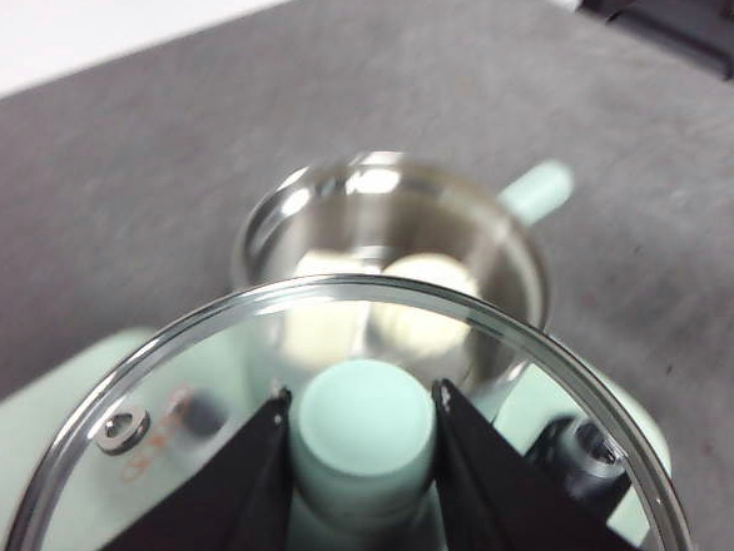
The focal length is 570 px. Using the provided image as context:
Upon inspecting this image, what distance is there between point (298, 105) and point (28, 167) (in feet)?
0.844

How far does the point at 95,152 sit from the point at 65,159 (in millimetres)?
25

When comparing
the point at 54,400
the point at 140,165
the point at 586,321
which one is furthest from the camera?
the point at 140,165

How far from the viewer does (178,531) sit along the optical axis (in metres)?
0.081

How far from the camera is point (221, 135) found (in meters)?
0.548

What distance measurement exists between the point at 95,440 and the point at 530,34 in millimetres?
751

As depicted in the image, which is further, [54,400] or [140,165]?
[140,165]

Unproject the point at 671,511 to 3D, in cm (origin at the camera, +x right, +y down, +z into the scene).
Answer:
(7.1, 5.5, 13.4)

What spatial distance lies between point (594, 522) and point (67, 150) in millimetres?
543

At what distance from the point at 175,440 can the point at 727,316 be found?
18.37 inches

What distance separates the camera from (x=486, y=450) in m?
0.101

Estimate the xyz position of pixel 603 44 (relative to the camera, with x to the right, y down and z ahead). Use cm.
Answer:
(30.9, -30.4, 74.8)

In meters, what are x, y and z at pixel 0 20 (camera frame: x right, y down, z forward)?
(-0.334, -0.233, 0.514)

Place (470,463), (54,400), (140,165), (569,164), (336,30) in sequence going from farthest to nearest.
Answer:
1. (336,30)
2. (569,164)
3. (140,165)
4. (54,400)
5. (470,463)

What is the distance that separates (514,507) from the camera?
8.6 centimetres

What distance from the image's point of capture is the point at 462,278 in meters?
0.327

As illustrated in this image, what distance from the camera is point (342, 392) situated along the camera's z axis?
106mm

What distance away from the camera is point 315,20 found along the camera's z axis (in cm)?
70.8

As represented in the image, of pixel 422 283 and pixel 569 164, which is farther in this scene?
pixel 569 164

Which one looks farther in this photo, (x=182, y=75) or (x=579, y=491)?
(x=182, y=75)

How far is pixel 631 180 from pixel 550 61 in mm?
220

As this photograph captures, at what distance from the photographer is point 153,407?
0.535ft

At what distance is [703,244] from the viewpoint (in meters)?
0.523
